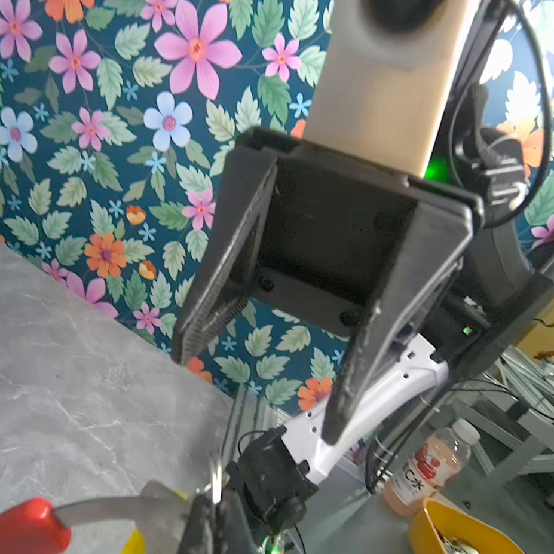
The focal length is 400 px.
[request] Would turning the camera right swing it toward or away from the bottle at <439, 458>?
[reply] toward
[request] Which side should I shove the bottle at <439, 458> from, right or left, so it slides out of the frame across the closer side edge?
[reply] left
